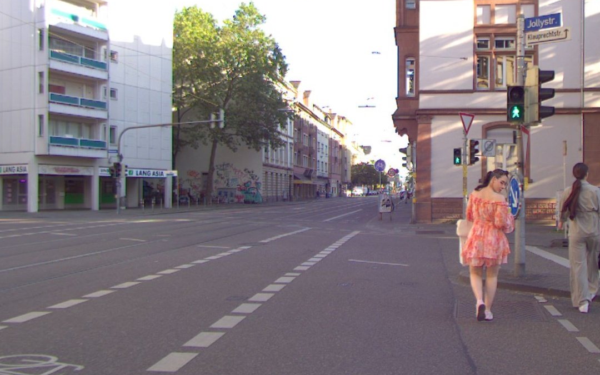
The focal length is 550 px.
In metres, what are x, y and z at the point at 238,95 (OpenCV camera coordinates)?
(-6.76, -9.97, 62.97)

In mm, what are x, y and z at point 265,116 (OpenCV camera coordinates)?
(-3379, -7065, 57458)

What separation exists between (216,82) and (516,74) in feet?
155

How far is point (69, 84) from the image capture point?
41.6 metres

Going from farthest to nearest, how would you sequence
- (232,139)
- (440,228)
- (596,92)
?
(232,139) > (596,92) > (440,228)

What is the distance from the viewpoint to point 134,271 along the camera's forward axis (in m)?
9.54

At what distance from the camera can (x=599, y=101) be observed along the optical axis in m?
22.1

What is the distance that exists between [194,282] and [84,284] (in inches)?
59.7

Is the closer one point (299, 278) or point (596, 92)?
point (299, 278)

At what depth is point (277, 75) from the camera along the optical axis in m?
60.5

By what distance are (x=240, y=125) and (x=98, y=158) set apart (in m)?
13.8

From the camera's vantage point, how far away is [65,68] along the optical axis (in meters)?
40.1

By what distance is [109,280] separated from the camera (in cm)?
874

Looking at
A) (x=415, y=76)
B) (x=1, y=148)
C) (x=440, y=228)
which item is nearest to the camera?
(x=440, y=228)

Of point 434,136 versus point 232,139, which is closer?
point 434,136

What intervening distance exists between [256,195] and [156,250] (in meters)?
45.8

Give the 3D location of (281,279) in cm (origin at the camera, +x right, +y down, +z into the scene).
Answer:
(-26, 135, 847)

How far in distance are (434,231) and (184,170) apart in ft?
161

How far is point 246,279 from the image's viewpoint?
8.49m

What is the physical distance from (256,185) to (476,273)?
56.9 metres

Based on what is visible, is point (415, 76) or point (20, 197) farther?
point (20, 197)

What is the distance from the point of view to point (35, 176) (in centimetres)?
3943

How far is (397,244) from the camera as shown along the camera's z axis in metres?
13.7
